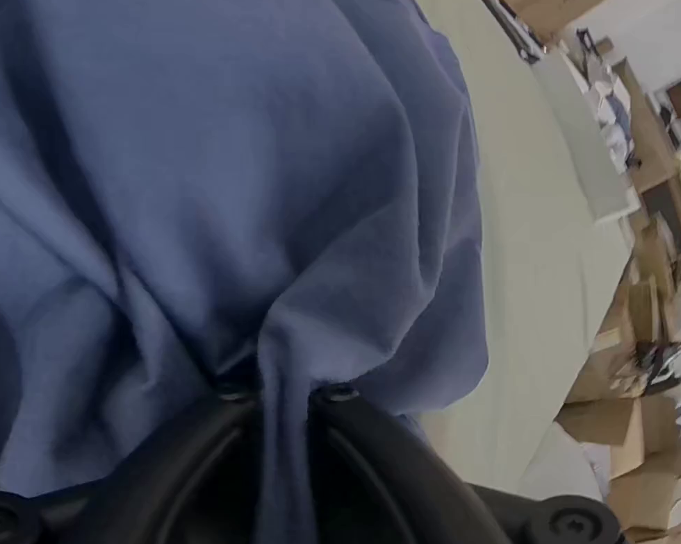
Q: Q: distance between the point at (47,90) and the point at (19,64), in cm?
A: 1.5cm
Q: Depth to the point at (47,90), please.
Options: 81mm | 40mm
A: 81mm
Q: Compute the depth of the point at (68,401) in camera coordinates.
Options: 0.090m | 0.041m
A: 0.090m
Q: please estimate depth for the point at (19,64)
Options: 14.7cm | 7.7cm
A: 7.7cm
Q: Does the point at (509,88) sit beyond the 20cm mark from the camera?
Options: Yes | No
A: Yes
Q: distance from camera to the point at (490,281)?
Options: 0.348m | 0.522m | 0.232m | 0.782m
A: 0.232m
